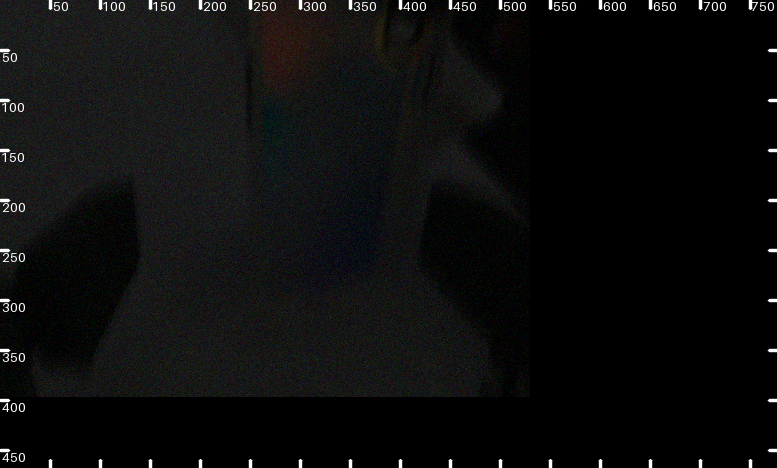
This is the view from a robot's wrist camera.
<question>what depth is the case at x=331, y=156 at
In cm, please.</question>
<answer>Approx. 14.3 centimeters.</answer>
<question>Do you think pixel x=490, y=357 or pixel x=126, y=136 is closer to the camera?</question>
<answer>Pixel x=126, y=136.</answer>
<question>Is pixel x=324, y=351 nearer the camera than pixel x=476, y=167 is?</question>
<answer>Yes.</answer>
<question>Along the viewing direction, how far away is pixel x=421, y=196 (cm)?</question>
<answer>Approx. 34.6 centimeters.</answer>
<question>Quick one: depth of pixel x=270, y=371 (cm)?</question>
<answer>Approx. 18.6 centimeters.</answer>
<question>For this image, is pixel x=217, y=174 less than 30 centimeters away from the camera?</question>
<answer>Yes.</answer>
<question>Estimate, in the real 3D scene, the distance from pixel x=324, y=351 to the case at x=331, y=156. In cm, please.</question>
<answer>Approx. 12.4 centimeters.</answer>
